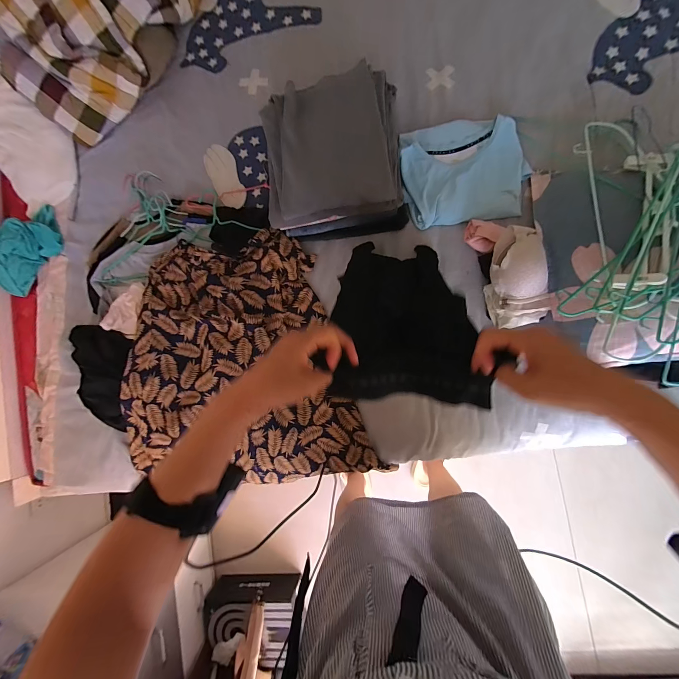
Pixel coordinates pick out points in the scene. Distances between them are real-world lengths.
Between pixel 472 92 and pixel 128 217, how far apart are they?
941mm

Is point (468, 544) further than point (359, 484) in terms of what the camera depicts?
No

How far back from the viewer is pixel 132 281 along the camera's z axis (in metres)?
0.81

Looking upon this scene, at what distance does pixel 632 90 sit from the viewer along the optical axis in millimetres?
676

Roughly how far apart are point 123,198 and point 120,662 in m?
1.02

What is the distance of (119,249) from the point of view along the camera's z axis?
83.5 centimetres

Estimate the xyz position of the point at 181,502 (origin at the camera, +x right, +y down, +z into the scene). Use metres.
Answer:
(-0.134, 0.138, 0.258)

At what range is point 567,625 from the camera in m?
1.06

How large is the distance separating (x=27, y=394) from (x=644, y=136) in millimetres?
1648

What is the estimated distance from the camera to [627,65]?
2.212 feet

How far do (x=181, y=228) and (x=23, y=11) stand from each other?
2.002ft

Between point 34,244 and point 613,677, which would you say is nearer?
point 34,244

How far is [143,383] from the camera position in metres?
0.75

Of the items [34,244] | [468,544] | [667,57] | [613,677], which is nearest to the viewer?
[468,544]

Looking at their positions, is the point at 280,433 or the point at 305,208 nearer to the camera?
the point at 305,208

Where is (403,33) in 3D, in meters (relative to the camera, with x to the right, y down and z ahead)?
(0.158, -0.763, 0.761)

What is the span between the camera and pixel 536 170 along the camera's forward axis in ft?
2.33

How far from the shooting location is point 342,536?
64.2 cm

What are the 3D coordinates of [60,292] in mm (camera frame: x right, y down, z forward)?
(-817, -138, 897)

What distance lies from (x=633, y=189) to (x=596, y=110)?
8.81 inches

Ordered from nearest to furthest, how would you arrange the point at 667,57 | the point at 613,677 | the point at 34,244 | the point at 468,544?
the point at 468,544, the point at 667,57, the point at 34,244, the point at 613,677

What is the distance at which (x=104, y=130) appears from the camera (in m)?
0.85

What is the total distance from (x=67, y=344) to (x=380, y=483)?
3.657ft
